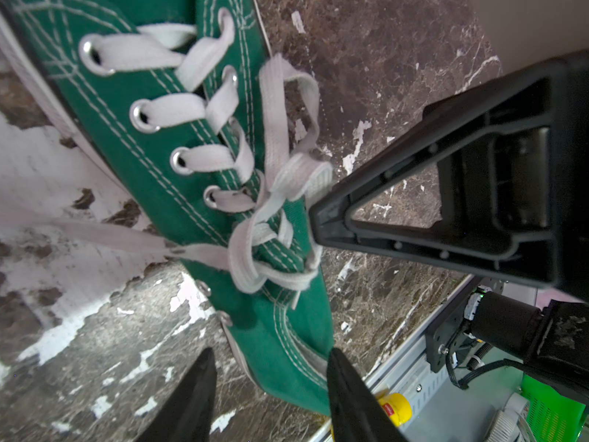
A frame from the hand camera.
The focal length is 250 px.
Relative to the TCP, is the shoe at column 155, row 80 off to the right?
No.
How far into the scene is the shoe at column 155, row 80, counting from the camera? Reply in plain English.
About 0.078 meters.
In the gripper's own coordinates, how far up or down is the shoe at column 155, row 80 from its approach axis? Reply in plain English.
0.090 meters up in the wrist view.
